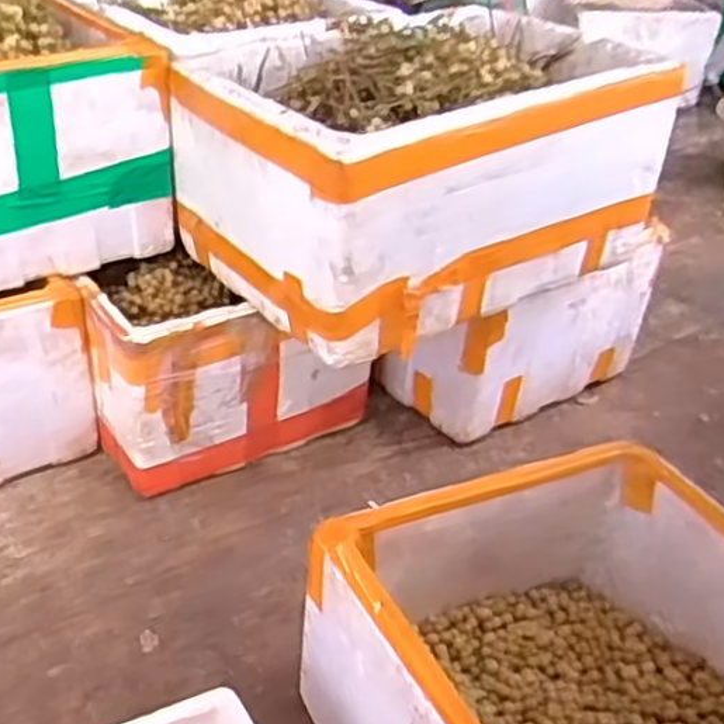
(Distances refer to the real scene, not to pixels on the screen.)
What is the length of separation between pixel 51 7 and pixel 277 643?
1003 mm

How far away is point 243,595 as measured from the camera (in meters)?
1.16

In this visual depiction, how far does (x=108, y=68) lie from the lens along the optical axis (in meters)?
1.16

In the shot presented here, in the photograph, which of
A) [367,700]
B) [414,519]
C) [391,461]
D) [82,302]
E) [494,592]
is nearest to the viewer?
[367,700]

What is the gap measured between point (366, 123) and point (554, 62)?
415 mm

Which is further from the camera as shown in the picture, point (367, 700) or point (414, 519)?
point (414, 519)

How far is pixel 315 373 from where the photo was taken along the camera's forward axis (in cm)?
134.6

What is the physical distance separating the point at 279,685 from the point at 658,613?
464 millimetres

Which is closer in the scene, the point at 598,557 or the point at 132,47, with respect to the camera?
the point at 598,557

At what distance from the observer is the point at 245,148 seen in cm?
109.7

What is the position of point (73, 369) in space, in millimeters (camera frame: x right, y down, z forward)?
(-430, 11, 1266)

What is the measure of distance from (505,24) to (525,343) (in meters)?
0.49

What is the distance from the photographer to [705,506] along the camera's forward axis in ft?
3.25

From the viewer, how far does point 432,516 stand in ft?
3.09

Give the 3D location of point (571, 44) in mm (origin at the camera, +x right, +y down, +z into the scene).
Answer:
(297, -456, 1369)

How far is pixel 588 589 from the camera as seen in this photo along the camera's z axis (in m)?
1.12

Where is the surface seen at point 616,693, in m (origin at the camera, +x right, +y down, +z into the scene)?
(0.276, 0.364, 0.955)

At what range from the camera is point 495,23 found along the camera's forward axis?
1.44m

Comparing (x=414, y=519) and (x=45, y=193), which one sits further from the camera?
(x=45, y=193)

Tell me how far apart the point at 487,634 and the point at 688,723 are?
0.746 feet

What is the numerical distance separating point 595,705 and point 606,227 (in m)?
0.68

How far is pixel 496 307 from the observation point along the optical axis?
1.26 meters

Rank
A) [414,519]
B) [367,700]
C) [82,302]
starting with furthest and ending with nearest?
1. [82,302]
2. [414,519]
3. [367,700]
